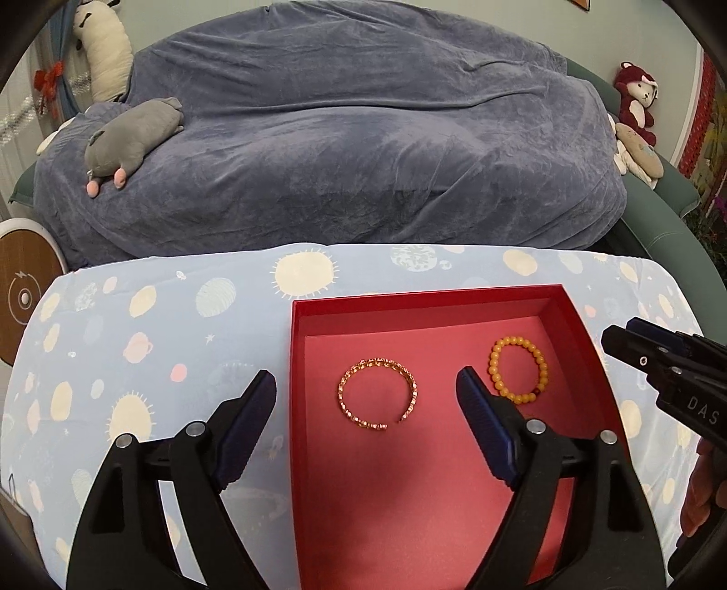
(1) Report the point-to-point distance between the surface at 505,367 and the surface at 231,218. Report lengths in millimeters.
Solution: 685
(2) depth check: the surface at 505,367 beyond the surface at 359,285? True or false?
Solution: False.
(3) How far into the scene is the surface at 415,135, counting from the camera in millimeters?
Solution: 654
